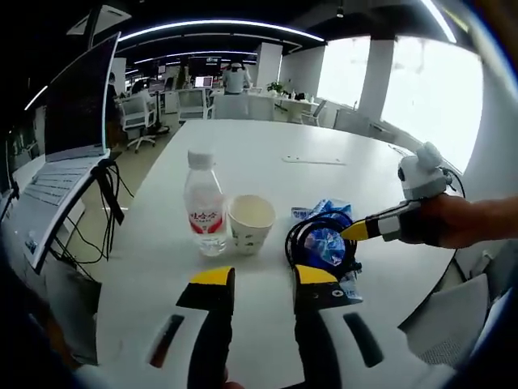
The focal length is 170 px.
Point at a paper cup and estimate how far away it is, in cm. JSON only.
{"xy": [251, 214], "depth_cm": 27.5}
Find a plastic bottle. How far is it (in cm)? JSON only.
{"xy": [204, 198], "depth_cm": 19.1}
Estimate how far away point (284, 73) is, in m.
5.470
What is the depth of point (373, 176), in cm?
61.1
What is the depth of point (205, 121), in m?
0.937
